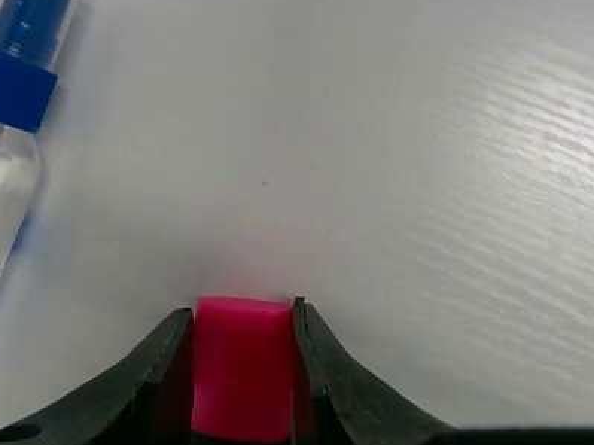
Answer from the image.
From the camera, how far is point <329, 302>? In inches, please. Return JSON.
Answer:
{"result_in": 5.8}
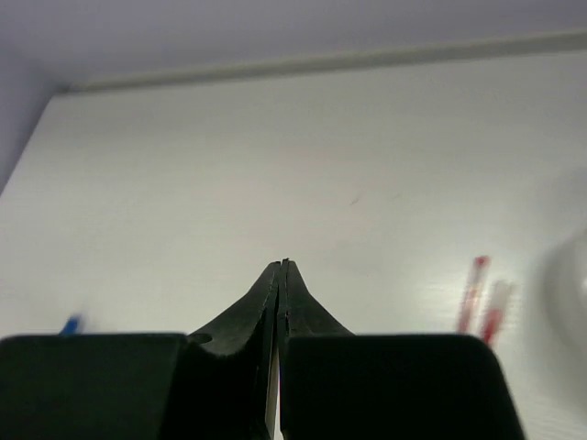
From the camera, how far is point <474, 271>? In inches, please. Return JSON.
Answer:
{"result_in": 13.3}
